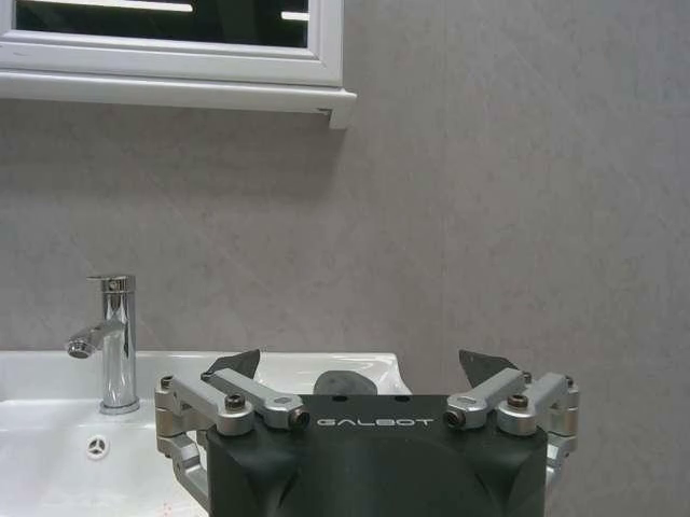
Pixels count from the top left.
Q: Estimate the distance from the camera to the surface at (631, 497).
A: ~28.2 inches.
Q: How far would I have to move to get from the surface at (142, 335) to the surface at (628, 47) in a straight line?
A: ~37.3 inches.
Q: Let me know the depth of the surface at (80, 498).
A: ~20.0 inches.
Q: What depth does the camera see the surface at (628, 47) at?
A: ~28.3 inches.
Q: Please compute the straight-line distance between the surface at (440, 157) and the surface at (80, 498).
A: ~27.4 inches.
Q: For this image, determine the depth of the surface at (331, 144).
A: ~26.7 inches.
